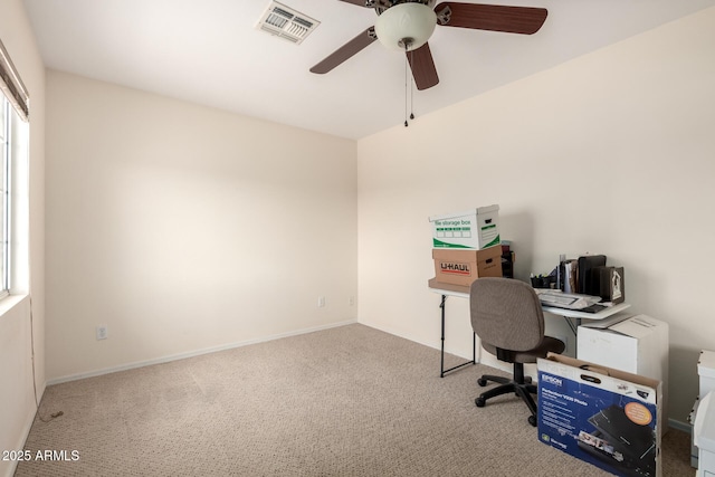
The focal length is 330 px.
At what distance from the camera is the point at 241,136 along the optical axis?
3.64m

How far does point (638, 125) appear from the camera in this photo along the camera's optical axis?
2.25m

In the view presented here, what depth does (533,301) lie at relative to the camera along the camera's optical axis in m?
2.02

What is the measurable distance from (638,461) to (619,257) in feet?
4.19

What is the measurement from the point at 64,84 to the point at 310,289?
298 centimetres

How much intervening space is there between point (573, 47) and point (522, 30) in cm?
101

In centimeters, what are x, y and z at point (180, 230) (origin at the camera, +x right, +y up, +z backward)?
(-173, 8, -327)

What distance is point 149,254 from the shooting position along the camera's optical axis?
310 centimetres

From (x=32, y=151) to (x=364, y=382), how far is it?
286 centimetres

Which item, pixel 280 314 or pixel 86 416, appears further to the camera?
pixel 280 314

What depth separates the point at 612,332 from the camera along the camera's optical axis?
1.92 m

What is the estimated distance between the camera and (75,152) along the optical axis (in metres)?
2.75

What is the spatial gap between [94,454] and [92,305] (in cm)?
141

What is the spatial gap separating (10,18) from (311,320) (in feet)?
11.4

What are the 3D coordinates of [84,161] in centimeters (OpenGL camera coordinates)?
(-227, 64, -279)

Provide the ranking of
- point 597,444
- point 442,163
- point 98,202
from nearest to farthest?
point 597,444
point 98,202
point 442,163

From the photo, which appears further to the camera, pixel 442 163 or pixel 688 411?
pixel 442 163

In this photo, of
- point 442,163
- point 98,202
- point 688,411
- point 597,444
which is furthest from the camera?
point 442,163

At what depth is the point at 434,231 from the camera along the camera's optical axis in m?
2.90

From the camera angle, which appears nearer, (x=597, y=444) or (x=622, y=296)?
(x=597, y=444)

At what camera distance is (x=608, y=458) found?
1701 mm

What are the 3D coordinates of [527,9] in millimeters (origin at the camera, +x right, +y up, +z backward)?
(772, 1037, -1517)

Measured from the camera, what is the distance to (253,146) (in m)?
3.72
